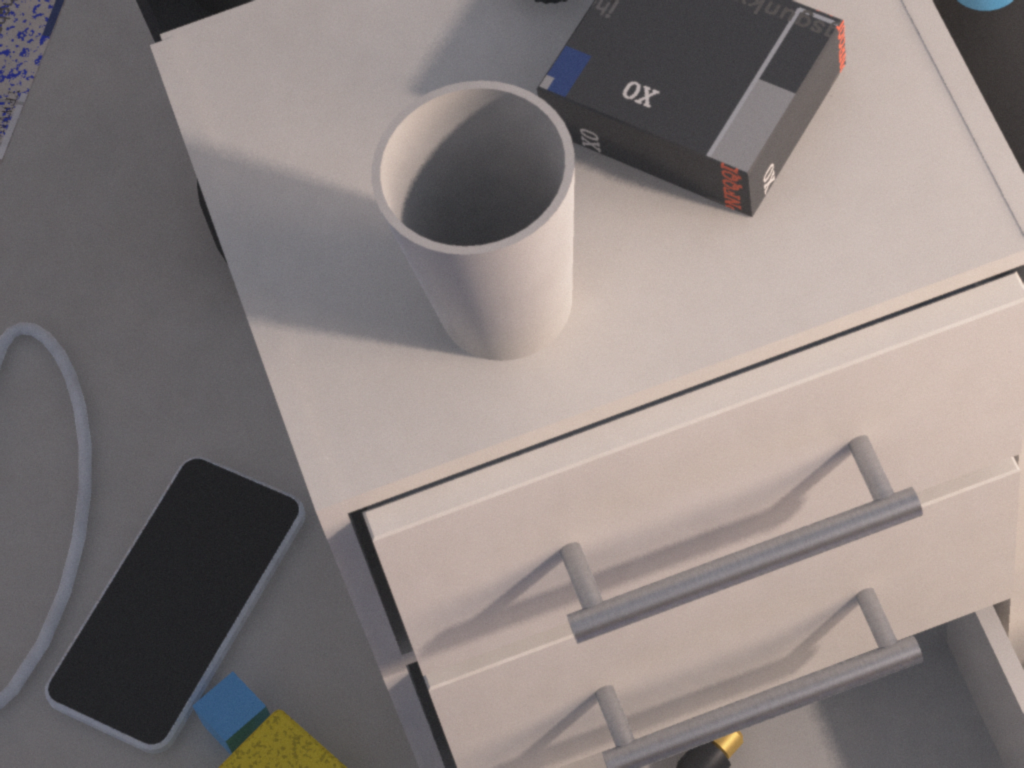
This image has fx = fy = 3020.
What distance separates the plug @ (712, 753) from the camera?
Around 135.8 cm
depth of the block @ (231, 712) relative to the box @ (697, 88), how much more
Around 35.6 cm
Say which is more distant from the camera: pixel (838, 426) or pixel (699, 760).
Pixel (699, 760)
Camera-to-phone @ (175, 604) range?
Around 145.1 cm
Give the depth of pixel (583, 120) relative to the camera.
Around 105.7 cm
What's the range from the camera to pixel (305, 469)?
Around 102.6 cm
